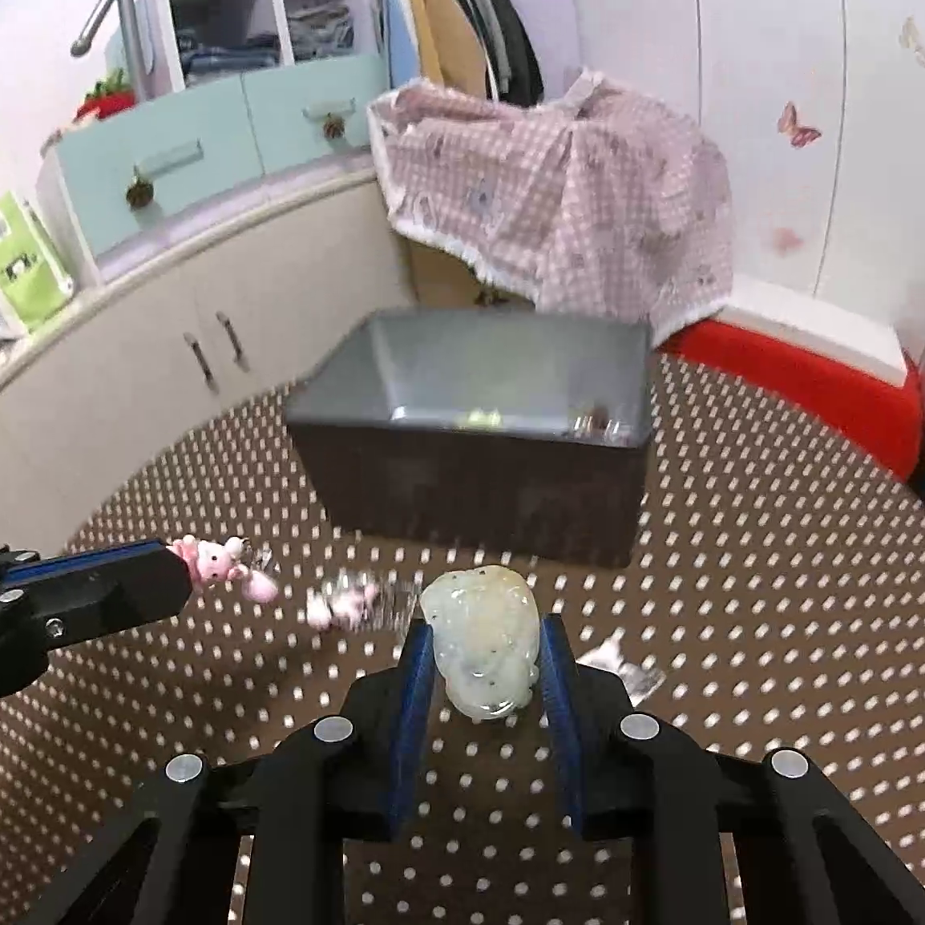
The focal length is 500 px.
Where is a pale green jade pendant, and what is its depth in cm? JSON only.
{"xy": [487, 642], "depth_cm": 12.0}
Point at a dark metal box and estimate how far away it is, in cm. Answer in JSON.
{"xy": [483, 458], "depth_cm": 17.4}
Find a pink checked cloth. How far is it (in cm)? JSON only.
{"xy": [555, 193], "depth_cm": 66.2}
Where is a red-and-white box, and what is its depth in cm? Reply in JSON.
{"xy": [796, 369], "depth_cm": 98.2}
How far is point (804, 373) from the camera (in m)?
0.975
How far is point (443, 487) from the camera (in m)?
0.191
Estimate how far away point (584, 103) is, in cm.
96.4
